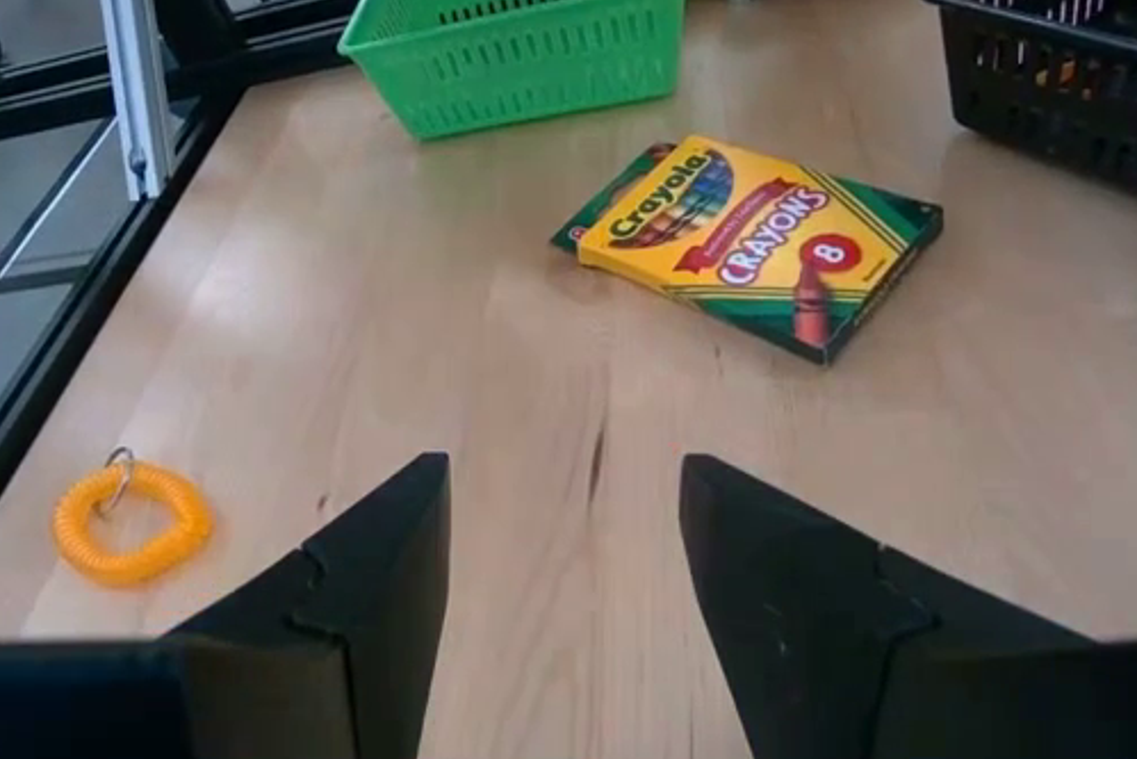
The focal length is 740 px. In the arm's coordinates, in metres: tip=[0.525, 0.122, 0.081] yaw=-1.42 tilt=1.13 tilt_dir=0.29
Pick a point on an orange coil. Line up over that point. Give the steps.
Orange coil: pixel (133, 516)
Going straight down, the gripper lands at: (658, 694)
Offset right in the image ≈ -0.169 m
Offset up in the image ≈ 0.072 m
Image right, in the arm's axes = (cos(yaw), sin(yaw)) = (cos(-1.42), sin(-1.42)) = (0.150, -0.989)
Image up, in the arm's axes = (-sin(yaw), cos(yaw)) = (0.989, 0.150)
Move = offset right × image right + offset up × image up = -0.169 × (0.150, -0.989) + 0.072 × (0.989, 0.150) = (0.046, 0.178) m
New position = tip + move = (0.525, 0.122) + (0.046, 0.178) = (0.571, 0.300) m
Length of the move = √(0.046² + 0.178²) = 0.184 m
Already lined up (within 0.02 m)? 0.184 ≥ 0.02, so no
